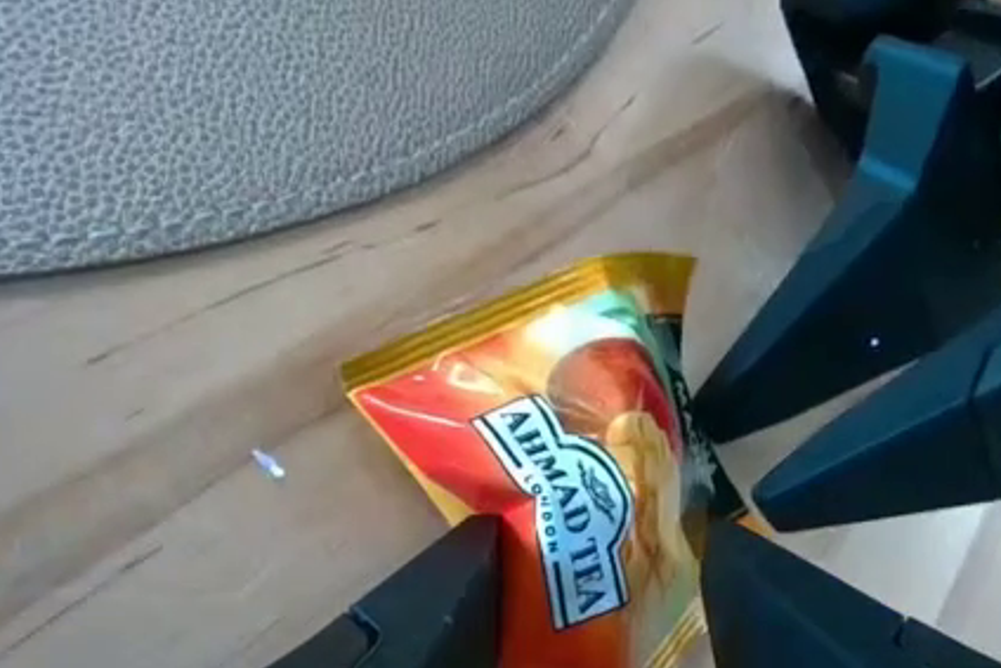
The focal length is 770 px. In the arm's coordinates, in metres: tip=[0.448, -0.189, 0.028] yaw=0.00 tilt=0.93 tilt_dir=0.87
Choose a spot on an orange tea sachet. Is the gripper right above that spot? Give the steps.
Orange tea sachet: pixel (522, 402)
Spot straight below the gripper: (616, 557)
Gap right in the picture ~ -0.014 m
Gap up in the picture ~ 0.021 m
Picture right, in the arm's axes = (cos(yaw), sin(yaw)) = (cos(0.00), sin(0.00)) = (1.000, 0.000)
Picture up, in the arm's axes = (-sin(yaw), cos(yaw)) = (0.000, 1.000)
Move = gap right * picture right + gap up * picture up = -0.014 * (1.000, 0.000) + 0.021 * (0.000, 1.000) = (-0.014, 0.021) m
New position = tip + move = (0.448, -0.189) + (-0.014, 0.021) = (0.434, -0.168) m
Length of the move = sqrt((-0.014)**2 + 0.021**2) = 0.025 m
Lined up (within 0.02 m)? 0.025 >= 0.02, so no
